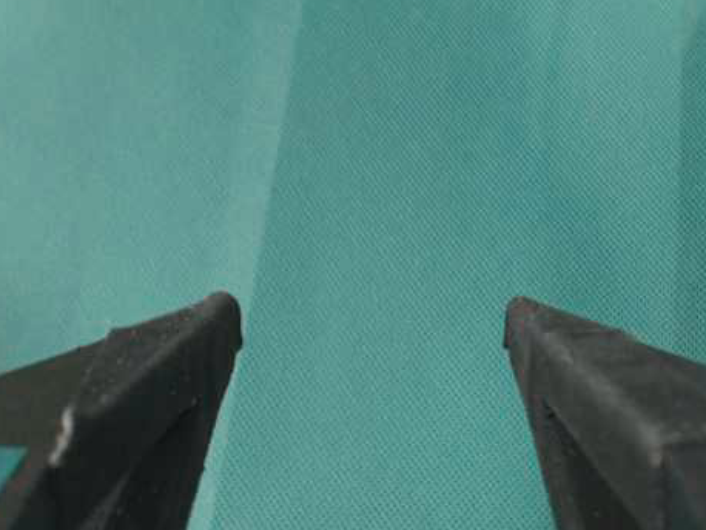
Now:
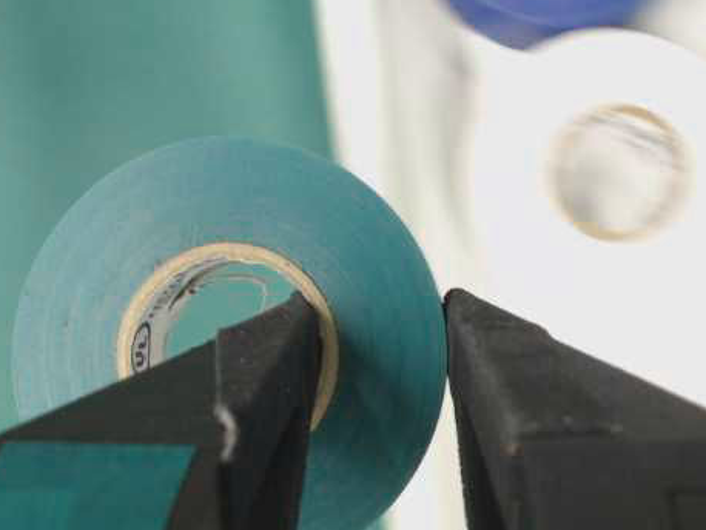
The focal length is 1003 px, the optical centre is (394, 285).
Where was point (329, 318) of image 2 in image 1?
moved
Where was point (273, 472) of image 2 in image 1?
on the gripper
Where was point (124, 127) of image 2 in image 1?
[518, 268]
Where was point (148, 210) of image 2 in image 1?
hidden
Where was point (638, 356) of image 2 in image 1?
out of view
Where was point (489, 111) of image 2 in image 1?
out of view
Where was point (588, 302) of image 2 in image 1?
out of view
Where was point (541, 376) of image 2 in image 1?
on the gripper
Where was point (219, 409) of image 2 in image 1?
on the gripper
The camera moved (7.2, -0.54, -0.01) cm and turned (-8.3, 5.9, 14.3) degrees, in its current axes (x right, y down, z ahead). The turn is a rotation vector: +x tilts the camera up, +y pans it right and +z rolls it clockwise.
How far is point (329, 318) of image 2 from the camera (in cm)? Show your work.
In image 1: it moved, so can't triangulate
Estimated depth ~ 15.6 cm
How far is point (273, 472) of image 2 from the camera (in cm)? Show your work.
In image 1: it moves with the camera, so can't triangulate
Estimated depth ~ 12.3 cm
